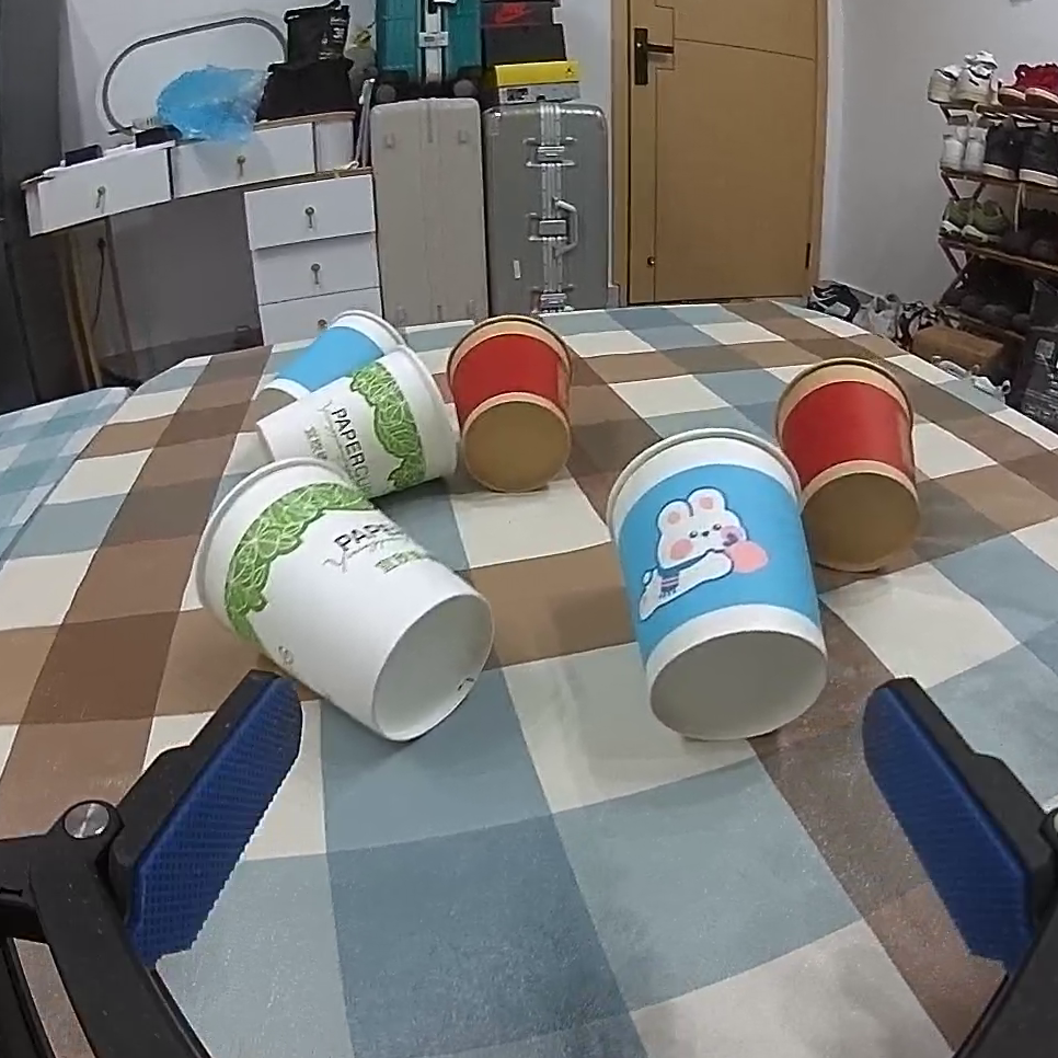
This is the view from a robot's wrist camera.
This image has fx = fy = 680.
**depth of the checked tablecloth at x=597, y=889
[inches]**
6.0 inches

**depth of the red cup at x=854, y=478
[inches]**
9.9 inches

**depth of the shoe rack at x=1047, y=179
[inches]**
52.6 inches

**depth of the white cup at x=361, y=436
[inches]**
11.6 inches

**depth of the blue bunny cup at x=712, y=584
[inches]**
7.2 inches

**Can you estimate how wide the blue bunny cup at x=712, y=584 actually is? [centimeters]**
5.6 centimeters

